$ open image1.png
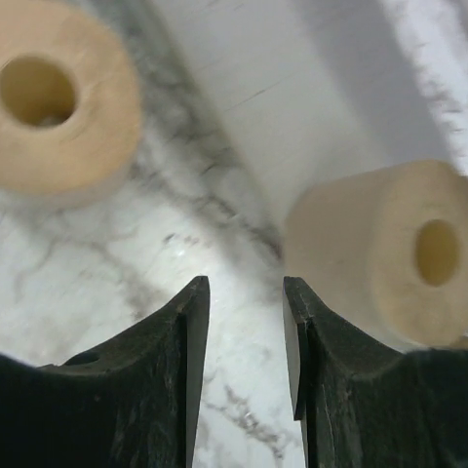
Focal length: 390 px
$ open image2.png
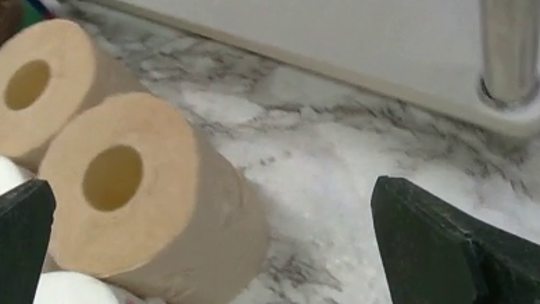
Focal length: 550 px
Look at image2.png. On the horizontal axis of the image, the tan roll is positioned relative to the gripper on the left.
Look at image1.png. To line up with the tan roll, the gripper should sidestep right.
